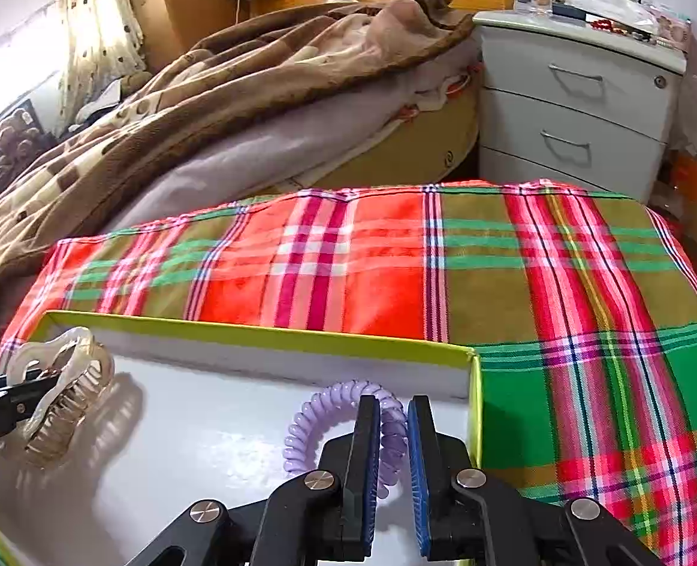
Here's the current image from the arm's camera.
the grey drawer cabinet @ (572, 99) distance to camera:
0.524 m
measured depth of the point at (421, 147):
0.672 m
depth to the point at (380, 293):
0.182 m
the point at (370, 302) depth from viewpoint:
0.180 m
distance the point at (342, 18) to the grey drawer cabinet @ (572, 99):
0.625 m
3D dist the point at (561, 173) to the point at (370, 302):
0.659 m
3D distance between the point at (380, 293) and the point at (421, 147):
0.573 m
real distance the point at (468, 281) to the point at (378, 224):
0.065 m
